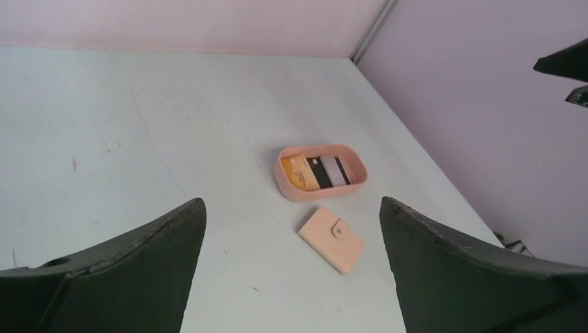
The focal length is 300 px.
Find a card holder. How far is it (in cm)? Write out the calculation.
Pixel: (325, 232)
Endpoints: (310, 218), (357, 260)
Span in the image = √((357 − 310)² + (260 − 218)²) = 63 px
Actual span ≈ 10.5 cm
Depth = focal length × actual span ÷ span in the image = 300 × 10.5 ÷ 63 = 50.0 cm
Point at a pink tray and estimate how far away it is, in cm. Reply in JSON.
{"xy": [340, 150], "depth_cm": 63.7}
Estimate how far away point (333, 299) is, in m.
0.463
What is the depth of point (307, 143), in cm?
64.9
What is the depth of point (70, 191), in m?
0.403
